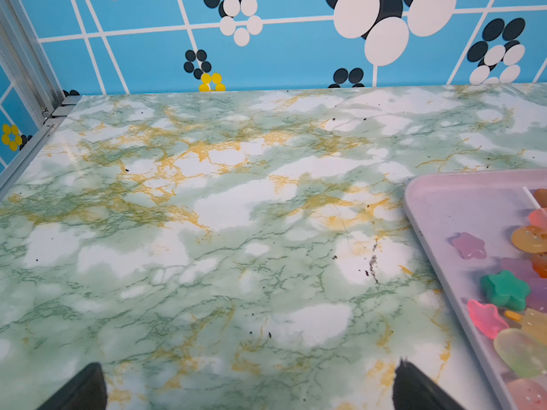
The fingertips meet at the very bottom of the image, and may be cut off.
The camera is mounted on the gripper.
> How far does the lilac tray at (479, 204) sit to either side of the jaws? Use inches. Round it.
8 in right.
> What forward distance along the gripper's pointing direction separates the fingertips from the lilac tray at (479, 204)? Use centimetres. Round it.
16 cm.
